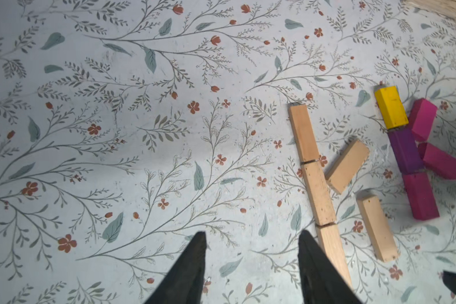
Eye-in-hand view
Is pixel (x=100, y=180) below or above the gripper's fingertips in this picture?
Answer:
In the picture, pixel (x=100, y=180) is above the gripper's fingertips.
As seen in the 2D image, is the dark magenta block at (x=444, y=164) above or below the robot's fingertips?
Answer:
The dark magenta block at (x=444, y=164) appears above the robot's fingertips in the 2D image.
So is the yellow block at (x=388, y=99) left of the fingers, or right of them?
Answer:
Right.
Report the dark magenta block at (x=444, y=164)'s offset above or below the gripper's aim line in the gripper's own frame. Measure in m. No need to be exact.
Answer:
Shift 0.08 m down.
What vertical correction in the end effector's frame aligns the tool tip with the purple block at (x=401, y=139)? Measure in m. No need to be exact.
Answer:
Move the gripper 0.05 m down.
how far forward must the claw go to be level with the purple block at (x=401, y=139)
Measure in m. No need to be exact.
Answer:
Estimated 0.19 m.
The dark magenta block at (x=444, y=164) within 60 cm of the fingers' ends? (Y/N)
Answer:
Y
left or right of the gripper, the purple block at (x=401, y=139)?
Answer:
Right, I think.
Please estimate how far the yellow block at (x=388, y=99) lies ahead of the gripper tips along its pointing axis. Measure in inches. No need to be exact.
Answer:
9 in.
